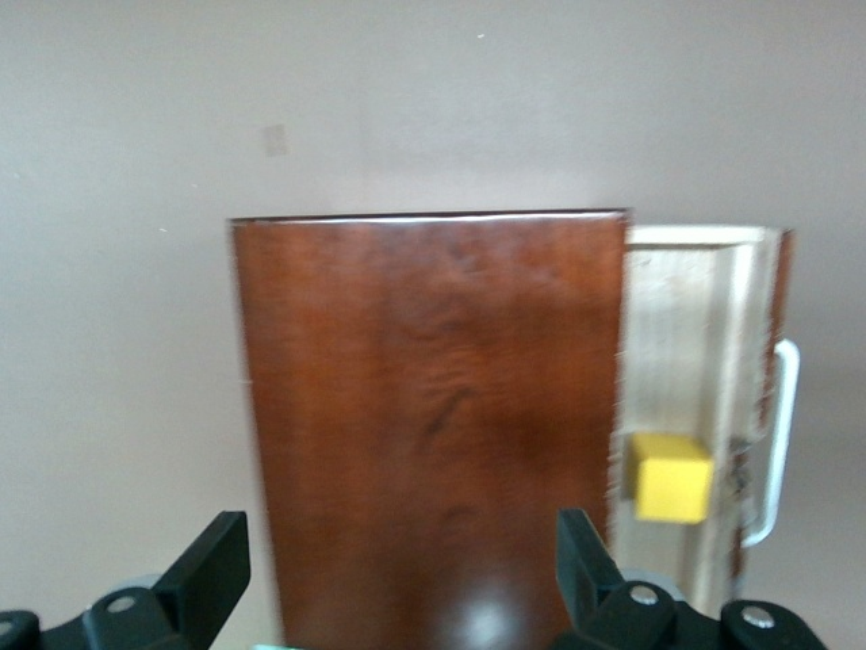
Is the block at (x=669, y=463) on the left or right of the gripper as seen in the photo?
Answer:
That's right.
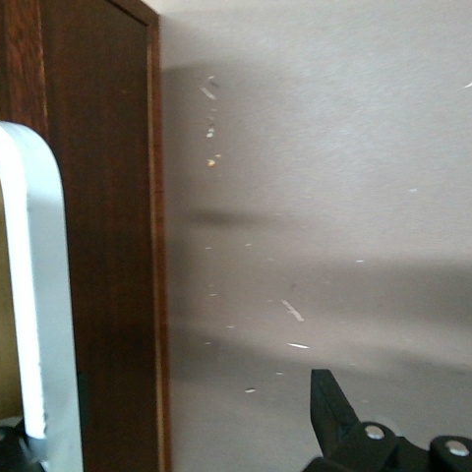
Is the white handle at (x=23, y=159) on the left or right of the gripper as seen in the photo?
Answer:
That's left.
